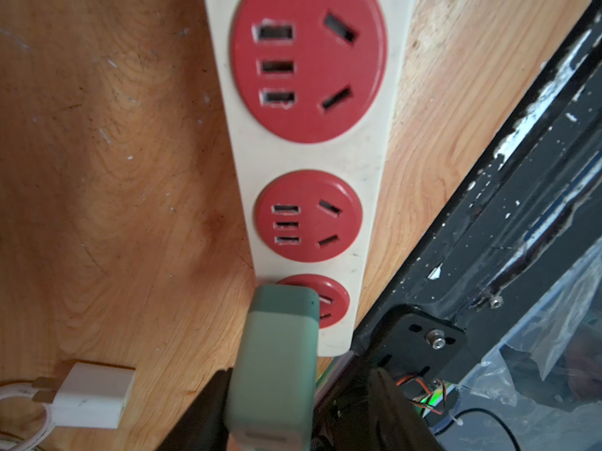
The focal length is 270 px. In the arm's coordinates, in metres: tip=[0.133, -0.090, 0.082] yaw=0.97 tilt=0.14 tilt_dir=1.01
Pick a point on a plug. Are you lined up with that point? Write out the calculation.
Plug: at (88, 403)
Where the gripper would land: (297, 382)
Offset right in the picture ≈ -0.114 m
Offset up in the picture ≈ -0.062 m
Picture right, in the arm's axes = (cos(yaw), sin(yaw)) = (cos(0.97), sin(0.97)) = (0.565, 0.825)
Picture up, in the arm's axes = (-sin(yaw), cos(yaw)) = (-0.825, 0.565)
Move = offset right · picture right + offset up · picture up = -0.114 · (0.565, 0.825) + (-0.062) · (-0.825, 0.565) = (-0.013, -0.129) m
New position = tip + move = (0.133, -0.090) + (-0.013, -0.129) = (0.120, -0.219) m
Length of the move = √((-0.013)² + (-0.129)²) = 0.130 m
Lined up (within 0.02 m)? 0.130 ≥ 0.02, so no
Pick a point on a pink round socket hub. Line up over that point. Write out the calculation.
Pink round socket hub: at (307, 53)
Where the gripper would land: (297, 382)
Offset right in the picture ≈ 0.003 m
Offset up in the picture ≈ 0.094 m
Picture right, in the arm's axes = (cos(yaw), sin(yaw)) = (cos(0.97), sin(0.97)) = (0.565, 0.825)
Picture up, in the arm's axes = (-sin(yaw), cos(yaw)) = (-0.825, 0.565)
Move = offset right · picture right + offset up · picture up = 0.003 · (0.565, 0.825) + 0.094 · (-0.825, 0.565) = (-0.076, 0.056) m
New position = tip + move = (0.133, -0.090) + (-0.076, 0.056) = (0.057, -0.034) m
Length of the move = √((-0.076)² + 0.056²) = 0.094 m
Lined up already (within 0.02 m)? 0.094 ≥ 0.02, so no
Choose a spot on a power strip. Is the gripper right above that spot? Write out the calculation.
Power strip: at (350, 156)
Where the gripper would land: (297, 382)
Offset right in the picture ≈ 0.016 m
Offset up in the picture ≈ 0.073 m
Picture right, in the arm's axes = (cos(yaw), sin(yaw)) = (cos(0.97), sin(0.97)) = (0.565, 0.825)
Picture up, in the arm's axes = (-sin(yaw), cos(yaw)) = (-0.825, 0.565)
Move = offset right · picture right + offset up · picture up = 0.016 · (0.565, 0.825) + 0.073 · (-0.825, 0.565) = (-0.051, 0.054) m
New position = tip + move = (0.133, -0.090) + (-0.051, 0.054) = (0.082, -0.036) m
Length of the move = √((-0.051)² + 0.054²) = 0.074 m
Lined up (within 0.02 m)? 0.074 ≥ 0.02, so no
